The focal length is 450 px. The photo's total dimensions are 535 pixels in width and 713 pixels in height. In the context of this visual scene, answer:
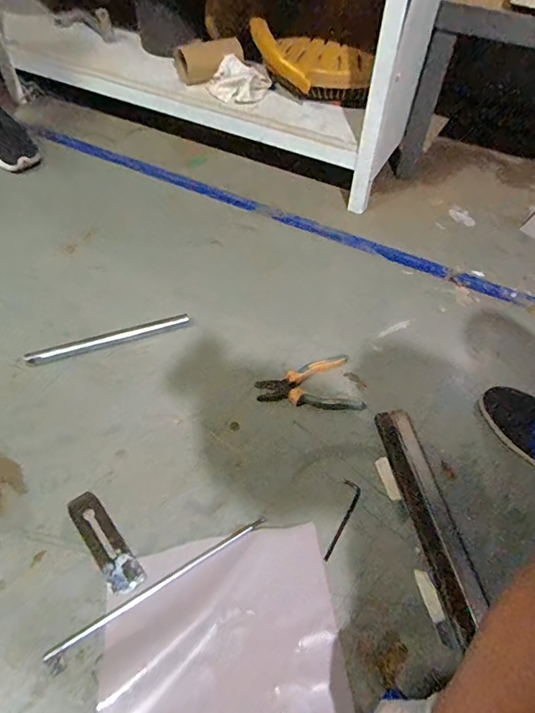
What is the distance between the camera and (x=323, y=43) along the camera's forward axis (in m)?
1.041

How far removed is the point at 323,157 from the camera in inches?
42.44

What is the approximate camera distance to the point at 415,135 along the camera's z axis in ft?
3.758

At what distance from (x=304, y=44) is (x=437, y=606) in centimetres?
116.2

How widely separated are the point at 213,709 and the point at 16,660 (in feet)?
0.831

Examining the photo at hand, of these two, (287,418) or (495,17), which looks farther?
(495,17)

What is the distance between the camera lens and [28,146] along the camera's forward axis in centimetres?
118.6

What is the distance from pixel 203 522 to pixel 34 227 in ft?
2.656

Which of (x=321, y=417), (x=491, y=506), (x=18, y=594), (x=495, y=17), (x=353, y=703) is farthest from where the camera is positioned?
(x=495, y=17)

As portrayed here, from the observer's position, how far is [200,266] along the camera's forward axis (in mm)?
1006

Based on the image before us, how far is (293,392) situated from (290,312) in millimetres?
202

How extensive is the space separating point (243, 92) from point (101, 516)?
101.2 cm

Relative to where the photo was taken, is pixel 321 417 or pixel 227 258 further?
pixel 227 258

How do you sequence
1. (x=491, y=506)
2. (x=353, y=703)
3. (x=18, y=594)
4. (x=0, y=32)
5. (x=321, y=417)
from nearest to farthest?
(x=353, y=703) < (x=18, y=594) < (x=491, y=506) < (x=321, y=417) < (x=0, y=32)

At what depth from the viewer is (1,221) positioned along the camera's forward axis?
3.448ft

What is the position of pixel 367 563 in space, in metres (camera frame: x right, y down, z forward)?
(0.142, 0.294, 0.635)

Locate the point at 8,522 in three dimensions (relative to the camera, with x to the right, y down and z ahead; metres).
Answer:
(-0.381, 0.244, 0.656)

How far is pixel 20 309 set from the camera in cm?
90.3

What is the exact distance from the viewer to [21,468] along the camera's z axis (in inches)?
27.82

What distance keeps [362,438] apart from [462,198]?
2.580 ft

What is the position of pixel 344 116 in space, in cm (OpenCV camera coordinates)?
(18.8, -58.2, 108.5)

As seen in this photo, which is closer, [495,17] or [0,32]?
[495,17]

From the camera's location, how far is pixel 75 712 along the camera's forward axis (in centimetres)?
52.9
